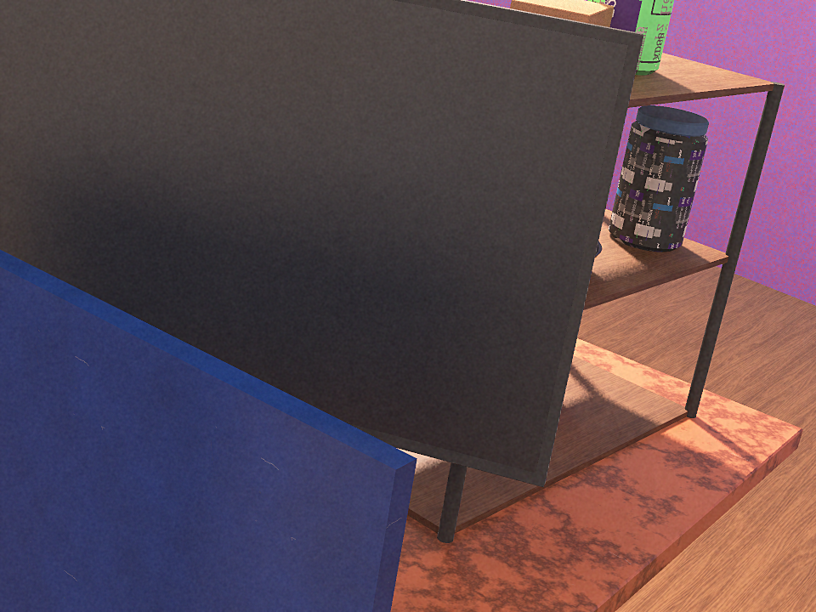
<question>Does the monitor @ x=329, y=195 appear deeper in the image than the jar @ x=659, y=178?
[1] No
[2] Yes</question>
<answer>[1]</answer>
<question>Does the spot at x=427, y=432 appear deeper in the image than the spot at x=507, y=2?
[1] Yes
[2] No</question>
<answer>[2]</answer>
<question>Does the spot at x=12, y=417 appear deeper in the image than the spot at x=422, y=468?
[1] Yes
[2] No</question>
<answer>[2]</answer>
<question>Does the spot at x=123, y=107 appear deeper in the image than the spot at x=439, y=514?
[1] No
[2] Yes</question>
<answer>[1]</answer>
